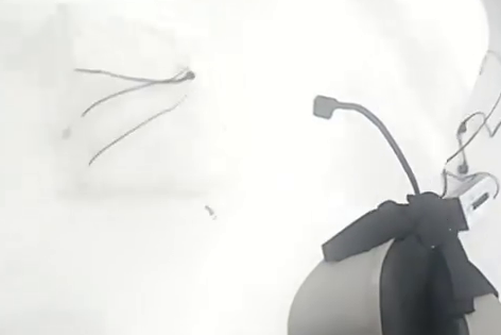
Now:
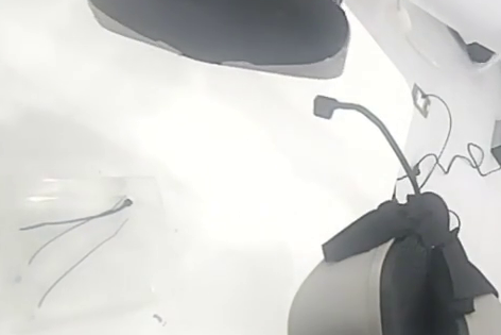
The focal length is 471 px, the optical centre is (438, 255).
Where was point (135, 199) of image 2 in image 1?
[196, 72]
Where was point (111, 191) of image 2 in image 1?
[174, 58]
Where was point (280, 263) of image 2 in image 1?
[340, 179]
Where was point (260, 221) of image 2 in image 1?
[325, 129]
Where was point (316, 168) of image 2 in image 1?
[387, 84]
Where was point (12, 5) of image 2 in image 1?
out of view
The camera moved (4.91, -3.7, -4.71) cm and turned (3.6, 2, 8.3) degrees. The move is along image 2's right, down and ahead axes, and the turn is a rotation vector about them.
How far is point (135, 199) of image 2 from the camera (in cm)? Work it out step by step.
Same point in image 1: (196, 72)
Lens distortion: small
Without the rotation = (196, 72) rotated by (-3.6, -2, -8.3) degrees = (158, 140)
Parallax in y = 140 - 199 = -59 px
Pixels from centre = 140 - 255 = -115 px
Depth = (focal length · move down - pixels from centre · move ahead) / parallax = (471 · (-3.7) - (-115) · (-4.71)) / (-59) = (-1742.7 - 541.65) / (-59) = -2284.35 / (-59) = 38.7 cm
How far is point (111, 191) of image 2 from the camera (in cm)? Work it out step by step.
Same point in image 1: (174, 58)
Lens distortion: small
Without the rotation = (174, 58) rotated by (-3.6, -2, -8.3) degrees = (134, 129)
Parallax in y = 129 - 191 = -62 px
Pixels from centre = 129 - 255 = -126 px
Depth = (focal length · move down - pixels from centre · move ahead) / parallax = (471 · (-3.7) - (-126) · (-4.71)) / (-62) = (-1742.7 - 593.46) / (-62) = -2336.16 / (-62) = 37.7 cm
